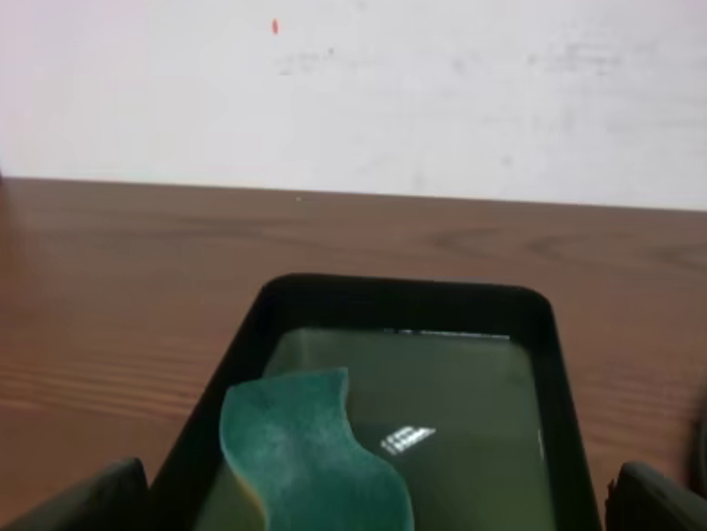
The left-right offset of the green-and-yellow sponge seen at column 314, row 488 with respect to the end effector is 2.8 centimetres to the left.
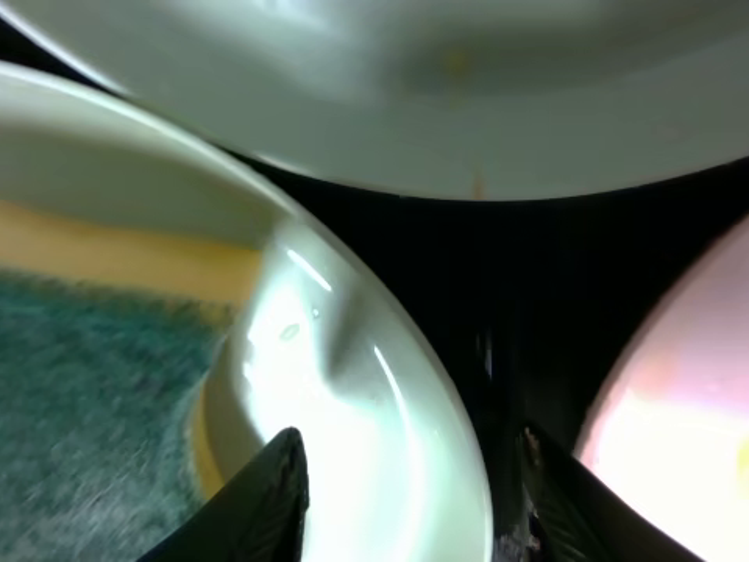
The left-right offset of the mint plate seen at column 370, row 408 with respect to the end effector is 0.5 centimetres to the left.
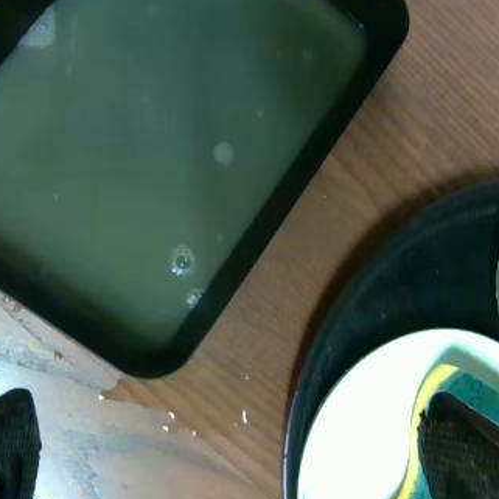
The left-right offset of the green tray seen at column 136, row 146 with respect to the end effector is 5.6 centimetres to the left.
